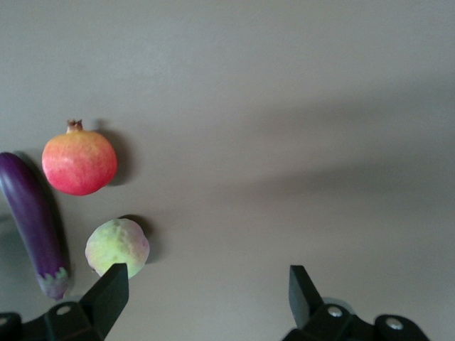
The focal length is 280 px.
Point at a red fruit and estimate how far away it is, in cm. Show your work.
Pixel: (79, 160)
Opposite edges: (54, 187), (103, 136)
Span in pixels = √((103 - 54)² + (187 - 136)²) = 71 px
Actual span ≈ 7.6 cm
Depth = focal length · actual span / span in pixels = 280 · 7.6 / 71 = 30.0 cm
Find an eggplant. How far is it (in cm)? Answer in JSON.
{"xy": [35, 221], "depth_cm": 35.6}
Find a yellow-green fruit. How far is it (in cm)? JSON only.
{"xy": [115, 245], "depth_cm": 33.1}
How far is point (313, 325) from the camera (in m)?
0.097
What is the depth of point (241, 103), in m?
0.316
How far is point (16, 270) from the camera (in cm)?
43.5
